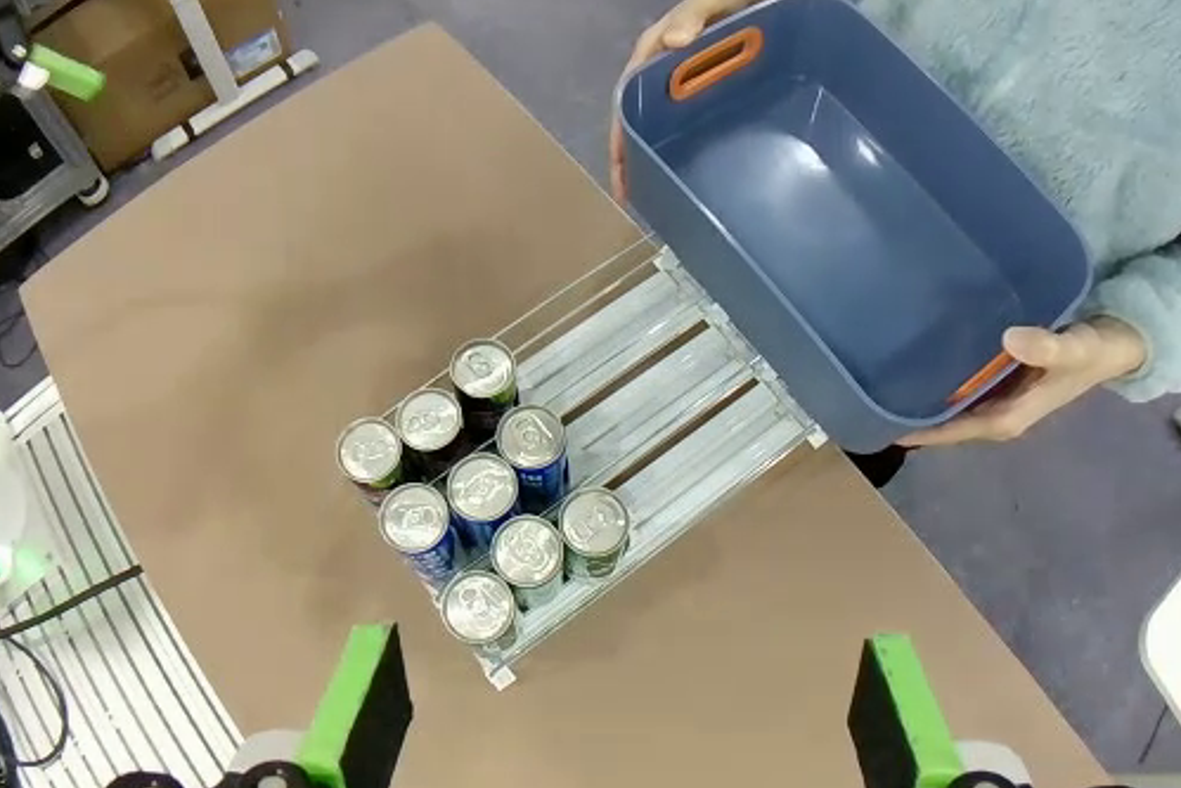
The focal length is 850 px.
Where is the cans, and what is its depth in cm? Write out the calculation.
Pixel: (476, 500)
Opposite edges: (475, 456), (492, 534)
Size in the image = √((492 - 475)² + (534 - 456)²) = 80 px
Physical size ≈ 5.9 cm
Distance from the camera = focal length × physical size / size in the image = 850 × 5.9 / 80 = 62.7 cm
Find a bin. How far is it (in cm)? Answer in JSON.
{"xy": [843, 204], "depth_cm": 62.5}
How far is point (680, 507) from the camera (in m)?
0.756
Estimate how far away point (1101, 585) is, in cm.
171.1
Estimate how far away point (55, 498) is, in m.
0.857
